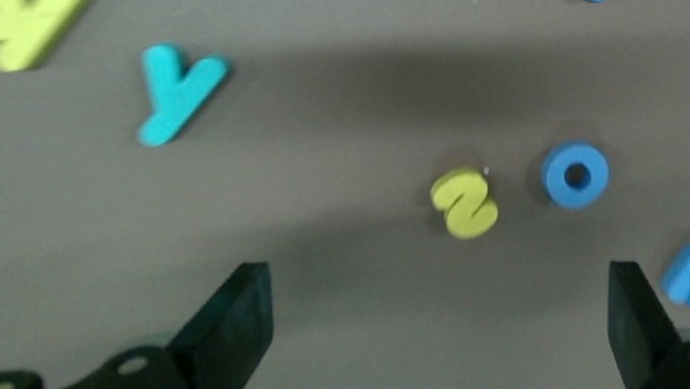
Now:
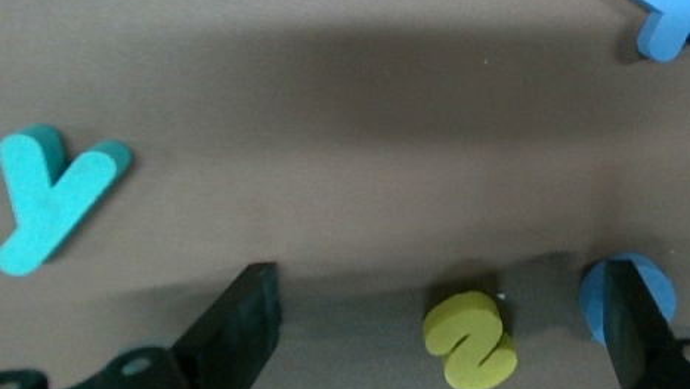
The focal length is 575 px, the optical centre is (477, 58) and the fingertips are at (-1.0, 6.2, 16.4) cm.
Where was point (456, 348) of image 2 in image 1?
[455, 204]
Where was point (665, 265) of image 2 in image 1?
[601, 147]
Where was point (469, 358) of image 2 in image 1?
[464, 212]
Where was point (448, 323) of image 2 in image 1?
[449, 184]
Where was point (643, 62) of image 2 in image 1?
[583, 2]
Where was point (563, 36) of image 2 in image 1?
out of view
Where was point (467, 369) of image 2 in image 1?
[462, 219]
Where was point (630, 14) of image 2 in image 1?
out of view
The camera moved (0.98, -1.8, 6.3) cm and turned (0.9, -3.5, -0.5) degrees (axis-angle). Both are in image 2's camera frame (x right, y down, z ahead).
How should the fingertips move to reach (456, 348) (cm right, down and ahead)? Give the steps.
Same point in image 1: (455, 204)
Lens distortion: small
With the camera's turn undone = (455, 204) rotated by (-0.9, 3.5, 0.5) degrees = (489, 214)
Disparity in y = 214 - 348 = -134 px
Pixels from centre = 214 - 58 = 156 px
Depth = (focal length * move down - pixels from centre * move ahead) / disparity = (575 * (-1.8) - 156 * 6.3) / (-134) = (-1035 - 982.8) / (-134) = -2017.8 / (-134) = 15.1 cm
Right of the camera = (x - centre x) * depth / focal length = (456 - 477) * 15.1 / 575 = -0.6 cm
Down from the camera = (y - centre y) * depth / focal length = (348 - 58) * 15.1 / 575 = 7.6 cm
Offset = (right, down, depth) - fingertips = (-0.6, 7.6, 15.1) - (-1.0, 6.2, 16.4) = (0.4, 1.4, -1.3) cm
Between the fingers? maybe
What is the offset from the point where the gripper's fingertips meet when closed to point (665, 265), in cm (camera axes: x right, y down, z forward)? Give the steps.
Same point in image 1: (601, 147)
Lens distortion: small
With the camera's turn undone = (601, 147) rotated by (-0.9, 3.5, 0.5) degrees = (638, 159)
Disparity in y = 159 - 265 = -106 px
Pixels from centre = 159 - 58 = 101 px
Depth = (focal length * move down - pixels from centre * move ahead) / disparity = (575 * (-1.8) - 101 * 6.3) / (-106) = (-1035 - 636.3) / (-106) = -1671.3 / (-106) = 15.8 cm
Right of the camera = (x - centre x) * depth / focal length = (665 - 477) * 15.8 / 575 = 5.2 cm
Down from the camera = (y - centre y) * depth / focal length = (265 - 58) * 15.8 / 575 = 5.7 cm
Offset = (right, down, depth) - fingertips = (5.2, 5.7, 15.8) - (-1.0, 6.2, 16.4) = (6.2, -0.5, -0.6) cm
Between the fingers? no
